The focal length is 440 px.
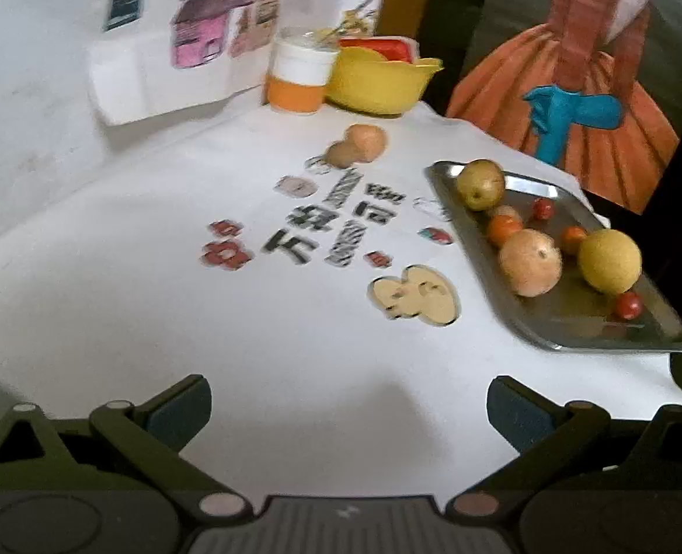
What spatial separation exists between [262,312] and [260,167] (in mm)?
194

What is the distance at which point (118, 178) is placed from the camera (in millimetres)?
305

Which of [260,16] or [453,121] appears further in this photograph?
[453,121]

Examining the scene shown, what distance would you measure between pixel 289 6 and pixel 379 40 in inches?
5.79

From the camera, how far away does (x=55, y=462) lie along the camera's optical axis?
0.202ft

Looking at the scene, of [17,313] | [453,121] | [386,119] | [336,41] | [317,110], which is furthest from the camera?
[453,121]

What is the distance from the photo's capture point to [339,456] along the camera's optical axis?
0.175 metres

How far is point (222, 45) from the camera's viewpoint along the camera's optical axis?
372 millimetres

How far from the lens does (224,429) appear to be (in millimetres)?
171

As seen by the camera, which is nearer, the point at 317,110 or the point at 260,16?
the point at 260,16

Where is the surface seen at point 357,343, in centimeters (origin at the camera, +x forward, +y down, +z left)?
(23.3, 3.6, -0.9)

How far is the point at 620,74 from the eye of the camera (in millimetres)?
781

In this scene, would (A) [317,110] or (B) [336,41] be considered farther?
(A) [317,110]

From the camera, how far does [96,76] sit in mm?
247

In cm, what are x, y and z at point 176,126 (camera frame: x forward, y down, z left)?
(37.5, -14.3, 15.8)

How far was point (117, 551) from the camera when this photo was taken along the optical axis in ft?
0.138

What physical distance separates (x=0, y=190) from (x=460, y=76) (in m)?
0.944

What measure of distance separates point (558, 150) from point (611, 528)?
3.511 ft

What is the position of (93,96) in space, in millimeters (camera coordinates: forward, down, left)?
(250, -127, 176)

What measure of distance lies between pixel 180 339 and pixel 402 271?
0.162 metres

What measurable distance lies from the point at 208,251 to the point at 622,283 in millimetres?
332

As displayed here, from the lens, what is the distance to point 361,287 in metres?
0.276

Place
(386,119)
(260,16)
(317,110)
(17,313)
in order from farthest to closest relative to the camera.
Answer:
(386,119)
(317,110)
(260,16)
(17,313)
